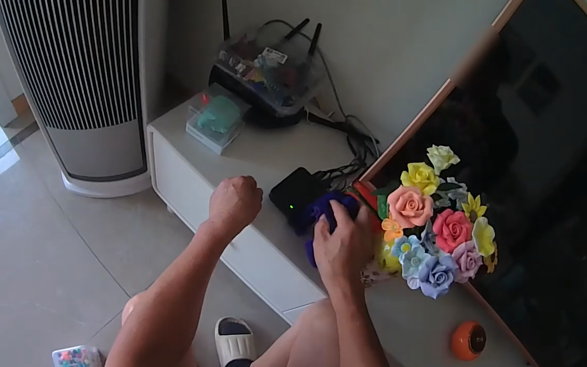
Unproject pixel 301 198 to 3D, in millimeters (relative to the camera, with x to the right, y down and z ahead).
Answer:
(15, 28, 616)

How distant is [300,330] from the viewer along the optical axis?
51.7 centimetres

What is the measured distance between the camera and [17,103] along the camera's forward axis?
84.8cm

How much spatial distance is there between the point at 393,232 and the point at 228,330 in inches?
24.16

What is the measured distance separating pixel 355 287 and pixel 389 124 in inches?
16.20

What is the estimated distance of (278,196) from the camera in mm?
607

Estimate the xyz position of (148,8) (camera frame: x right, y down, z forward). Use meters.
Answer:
(-0.245, -0.313, 0.457)

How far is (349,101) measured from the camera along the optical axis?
28.14 inches

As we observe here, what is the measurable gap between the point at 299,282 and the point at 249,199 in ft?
1.186

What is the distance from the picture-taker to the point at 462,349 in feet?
1.811

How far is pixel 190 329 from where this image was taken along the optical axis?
1.163ft

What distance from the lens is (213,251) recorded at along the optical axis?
0.419 meters

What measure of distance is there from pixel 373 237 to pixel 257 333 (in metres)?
0.516

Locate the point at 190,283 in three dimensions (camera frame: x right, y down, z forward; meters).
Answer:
(-0.127, 0.125, 0.371)

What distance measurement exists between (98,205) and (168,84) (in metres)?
0.430

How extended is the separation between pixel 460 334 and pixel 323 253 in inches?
16.33

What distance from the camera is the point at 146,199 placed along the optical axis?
92.2 centimetres

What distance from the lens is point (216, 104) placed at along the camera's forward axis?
575mm
